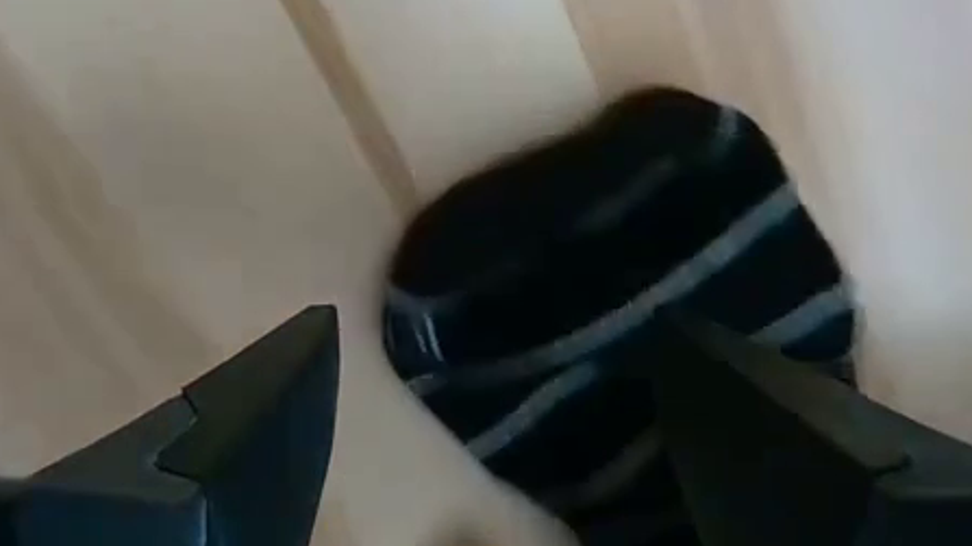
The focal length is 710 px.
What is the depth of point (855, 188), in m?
0.14
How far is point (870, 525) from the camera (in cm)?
5.9
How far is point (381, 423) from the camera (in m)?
0.14
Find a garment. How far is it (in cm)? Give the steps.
Pixel: (640, 216)
Endpoints: (492, 471), (791, 185)
Size in the image = √((791 - 492)² + (471 - 185)²) = 414 px
Real size ≈ 7.6 cm
Depth = focal length · real size / size in the image = 710 · 7.6 / 414 = 13.0 cm
